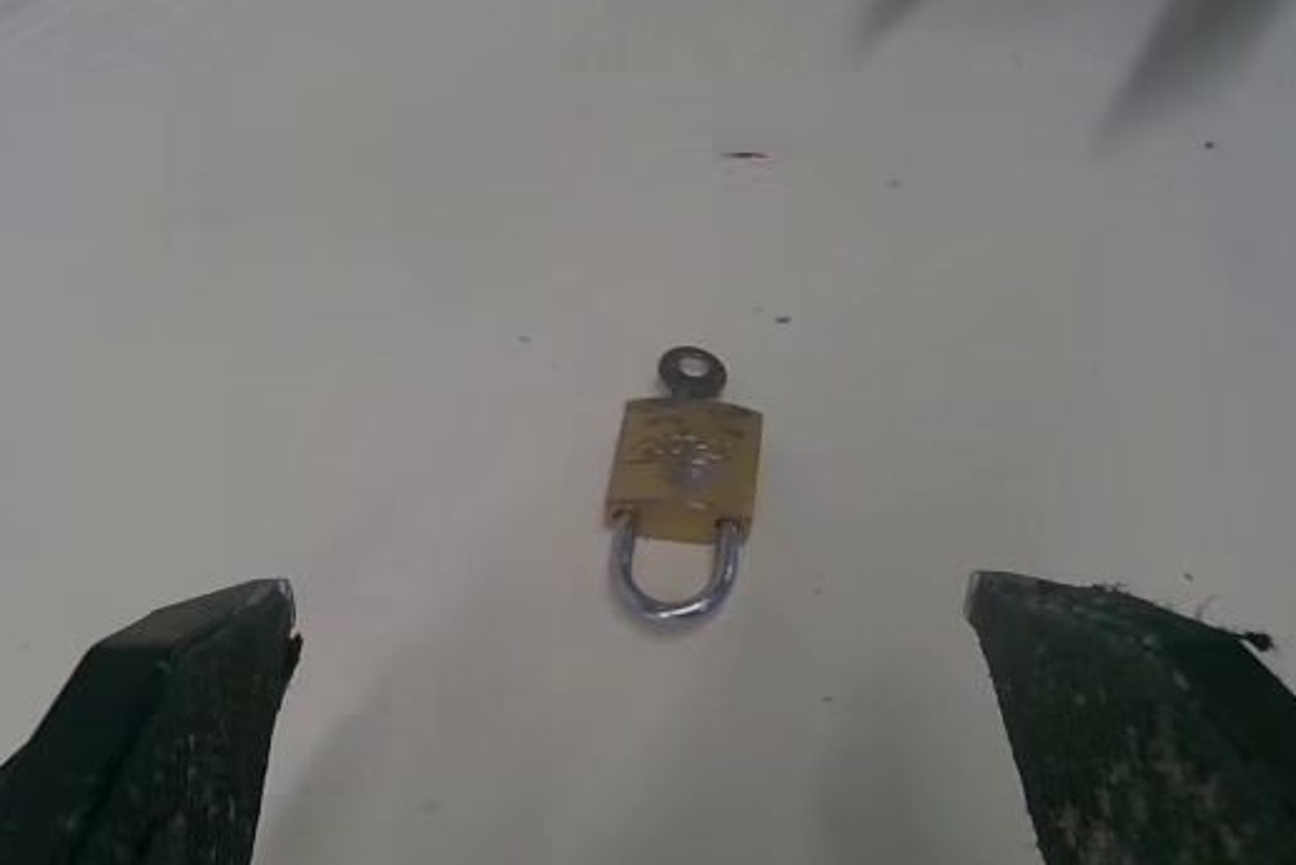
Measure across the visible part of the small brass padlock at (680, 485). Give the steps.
True size ≈ 2.3 cm
Endpoints: (611, 471), (754, 501)
Apparent size = √((754 − 611)² + (501 − 471)²) = 146 px
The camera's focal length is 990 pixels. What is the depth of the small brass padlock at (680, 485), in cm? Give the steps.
Distance from the camera = focal length × true size ÷ apparent size = 990 × 2.3 ÷ 146 = 15.6 cm
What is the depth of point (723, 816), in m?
0.128
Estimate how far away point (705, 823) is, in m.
0.128
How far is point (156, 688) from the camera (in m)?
0.070
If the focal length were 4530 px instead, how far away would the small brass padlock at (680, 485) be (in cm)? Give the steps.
Distance from the camera = focal length × true size ÷ apparent size = 4530 × 2.3 ÷ 146 = 71.4 cm
